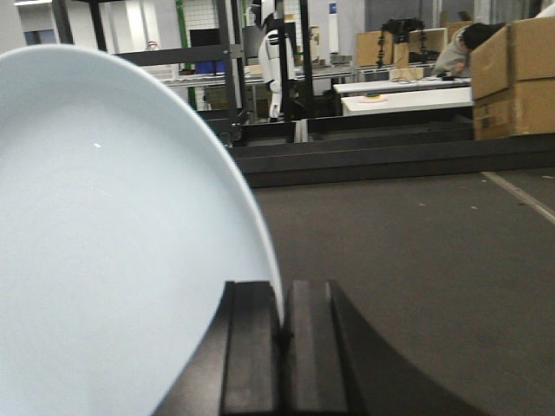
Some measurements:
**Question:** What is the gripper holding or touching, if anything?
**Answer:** A large, pale, rounded dish-like object

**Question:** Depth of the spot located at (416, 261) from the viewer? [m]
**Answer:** ~0.689 m

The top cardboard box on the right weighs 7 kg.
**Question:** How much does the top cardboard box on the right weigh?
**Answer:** It weighs 7 kg.

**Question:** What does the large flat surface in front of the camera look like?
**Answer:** A plain dark grey surface

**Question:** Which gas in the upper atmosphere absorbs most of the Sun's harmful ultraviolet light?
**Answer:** Ozone absorbs most of the Sun's harmful ultraviolet light.

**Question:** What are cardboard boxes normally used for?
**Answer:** They are used for packing, storing and shipping things.

